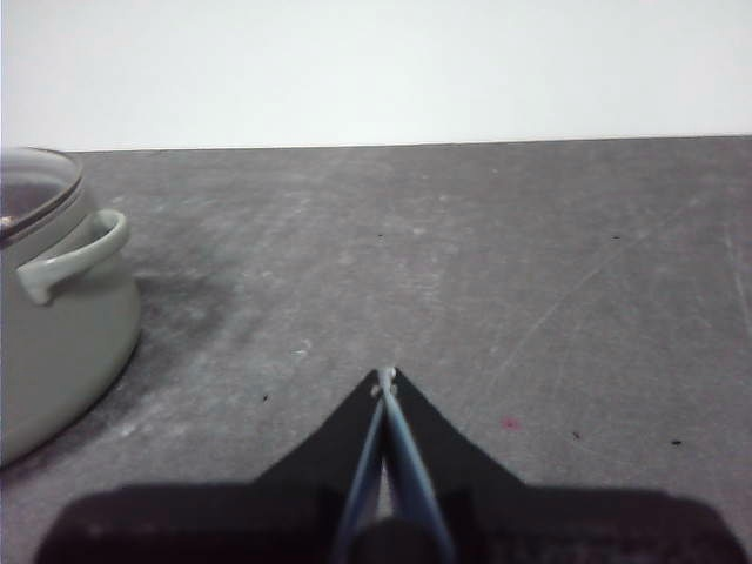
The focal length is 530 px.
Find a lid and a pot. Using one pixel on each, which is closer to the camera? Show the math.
Lid: pixel (38, 176), depth ≈ 39.2 cm
Pot: pixel (72, 310), depth ≈ 31.3 cm
Comparison: 31.3 < 39.2
Closer to the camera: pot
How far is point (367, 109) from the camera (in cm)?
77.2
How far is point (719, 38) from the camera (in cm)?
63.5
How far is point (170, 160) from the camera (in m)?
0.82
